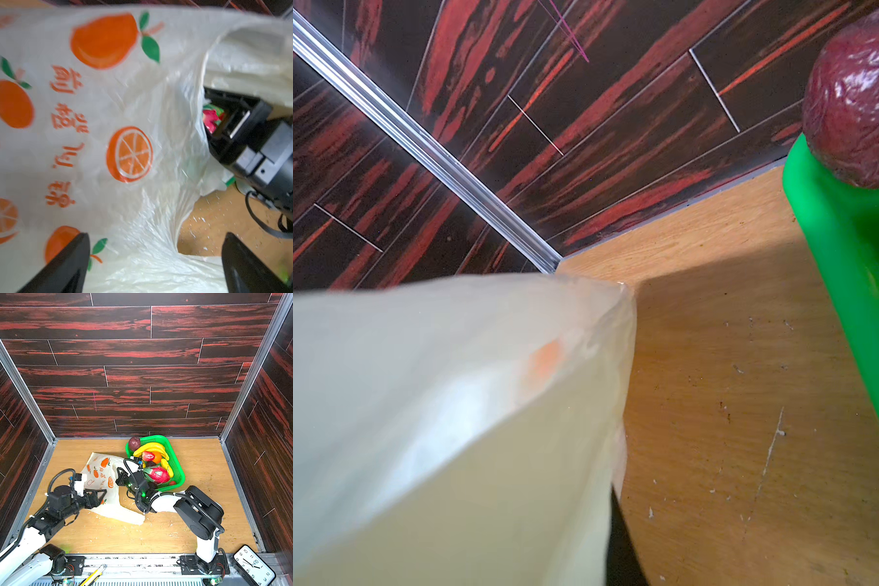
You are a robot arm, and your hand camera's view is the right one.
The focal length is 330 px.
The distance from the camera to the spot at pixel 786,379 is 10 inches.
The distance separating the spot at pixel 331,110 and the spot at pixel 366,255 is roughly 9 inches.
The straight-line distance between the spot at pixel 332,147 and the spot at pixel 470,101 is 10 inches.
The picture puts the spot at pixel 470,101 at a depth of 20 inches.
The estimated depth of the spot at pixel 366,255 from the camera is 21 inches.
Straight-line distance, the spot at pixel 786,379 to the spot at pixel 334,111: 29 inches.
The picture puts the spot at pixel 760,433 at a depth of 9 inches.
